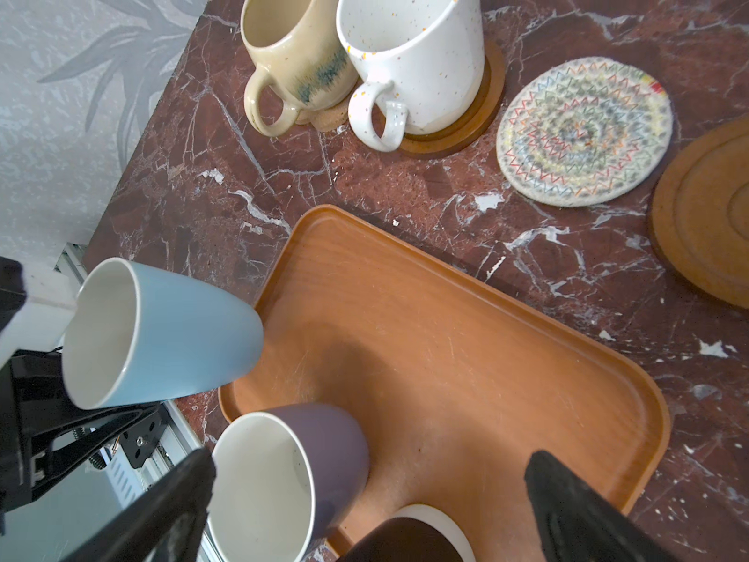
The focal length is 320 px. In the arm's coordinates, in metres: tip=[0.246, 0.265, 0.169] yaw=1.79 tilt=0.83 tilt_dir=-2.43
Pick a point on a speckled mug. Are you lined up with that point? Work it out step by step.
Speckled mug: pixel (412, 45)
Where the gripper would land if lowered straight down: (459, 405)
Offset right in the image ~ 0.006 m, ignoring height (the point only appears left of the landing spot because of the viewpoint)
Offset up in the image ~ 0.198 m
Image right, in the arm's axes = (cos(yaw), sin(yaw)) = (cos(1.79), sin(1.79)) = (-0.217, 0.976)
Image up, in the arm's axes = (-sin(yaw), cos(yaw)) = (-0.976, -0.217)
Move = offset right * image right + offset up * image up = 0.006 * (-0.217, 0.976) + 0.198 * (-0.976, -0.217) = (-0.195, -0.037) m
Target = tip + move = (0.246, 0.265) + (-0.195, -0.037) = (0.051, 0.228) m
Distance to move = sqrt((-0.195)**2 + (-0.037)**2) = 0.198 m
Lined up (within 0.02 m)? 0.198 >= 0.02, so no
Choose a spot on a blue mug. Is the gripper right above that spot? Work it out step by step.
Blue mug: pixel (163, 338)
Where the gripper would land if lowered straight down: (459, 405)
Offset right in the image ~ -0.138 m
Offset up in the image ~ 0.042 m
Image right, in the arm's axes = (cos(yaw), sin(yaw)) = (cos(1.79), sin(1.79)) = (-0.217, 0.976)
Image up, in the arm's axes = (-sin(yaw), cos(yaw)) = (-0.976, -0.217)
Move = offset right * image right + offset up * image up = -0.138 * (-0.217, 0.976) + 0.042 * (-0.976, -0.217) = (-0.011, -0.144) m
Target = tip + move = (0.246, 0.265) + (-0.011, -0.144) = (0.235, 0.121) m
Distance to move = sqrt((-0.011)**2 + (-0.144)**2) = 0.144 m
Lined up (within 0.02 m)? 0.144 >= 0.02, so no
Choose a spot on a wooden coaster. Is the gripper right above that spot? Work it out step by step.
Wooden coaster: pixel (434, 145)
Where the gripper would land if lowered straight down: (459, 405)
Offset right in the image ~ -0.004 m
Offset up in the image ~ 0.198 m
Image right, in the arm's axes = (cos(yaw), sin(yaw)) = (cos(1.79), sin(1.79)) = (-0.217, 0.976)
Image up, in the arm's axes = (-sin(yaw), cos(yaw)) = (-0.976, -0.217)
Move = offset right * image right + offset up * image up = -0.004 * (-0.217, 0.976) + 0.198 * (-0.976, -0.217) = (-0.192, -0.047) m
Target = tip + move = (0.246, 0.265) + (-0.192, -0.047) = (0.054, 0.218) m
Distance to move = sqrt((-0.192)**2 + (-0.047)**2) = 0.198 m
Lined up (within 0.02 m)? 0.198 >= 0.02, so no
